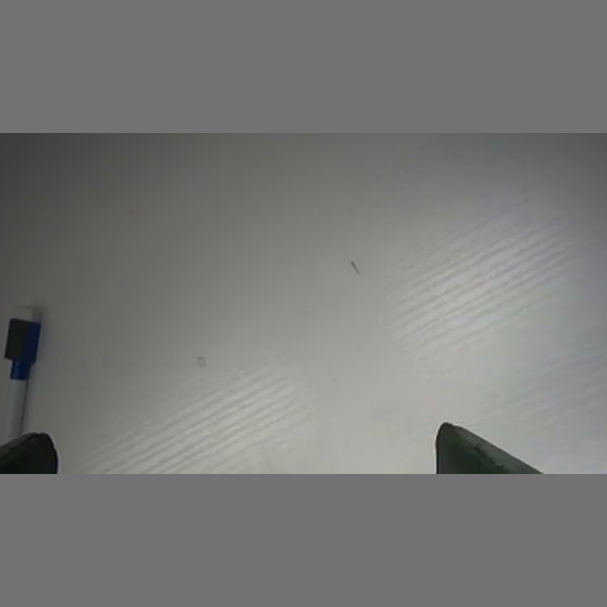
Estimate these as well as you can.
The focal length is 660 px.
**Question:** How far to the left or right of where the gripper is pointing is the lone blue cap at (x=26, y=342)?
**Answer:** Left by 12.4 centimetres.

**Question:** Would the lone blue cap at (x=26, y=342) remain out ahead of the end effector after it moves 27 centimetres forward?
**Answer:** No.

